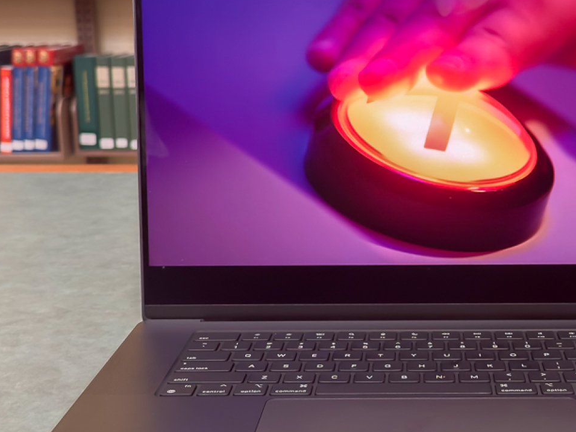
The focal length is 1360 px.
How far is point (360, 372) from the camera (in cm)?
78.3
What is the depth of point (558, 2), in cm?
89.2
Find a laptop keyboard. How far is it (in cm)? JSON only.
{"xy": [424, 363], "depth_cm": 79.5}
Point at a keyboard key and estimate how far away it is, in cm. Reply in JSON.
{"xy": [403, 390], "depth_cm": 76.2}
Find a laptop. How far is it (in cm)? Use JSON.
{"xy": [419, 238], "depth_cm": 89.1}
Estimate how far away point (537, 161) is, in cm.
88.7
